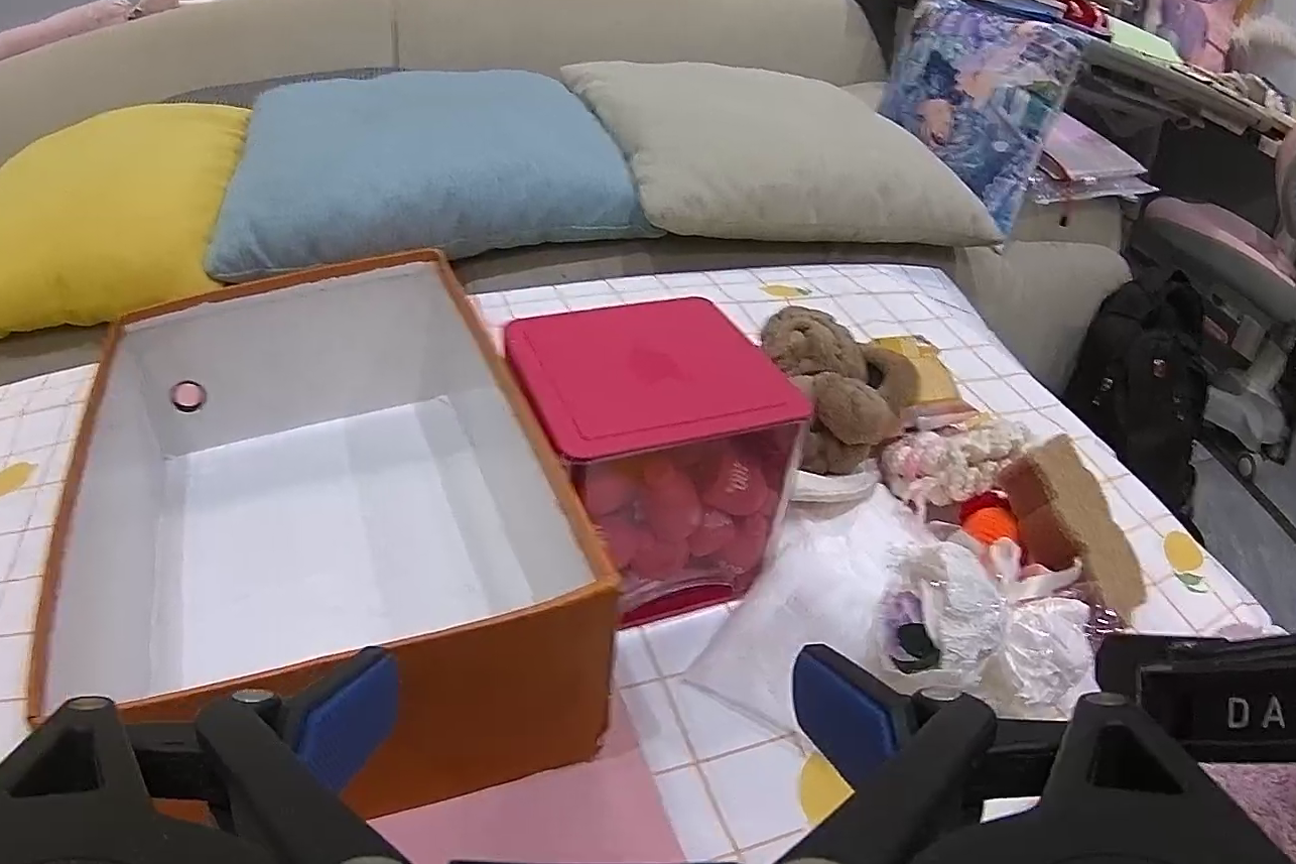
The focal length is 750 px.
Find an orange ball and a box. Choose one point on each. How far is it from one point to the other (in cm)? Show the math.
Orange ball: pixel (992, 521), depth ≈ 38.4 cm
Box: pixel (672, 426), depth ≈ 30.8 cm
Offset in the image plane ≈ 19.8 cm
Depth offset = 38.4 − 30.8 = 7.6 cm
Total distance = √(offset in the image plane² + depth offset²) = √(19.8² + 7.6²) = 21.2 cm
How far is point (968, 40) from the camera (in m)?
0.82
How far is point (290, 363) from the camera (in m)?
0.45
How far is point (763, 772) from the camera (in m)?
0.31
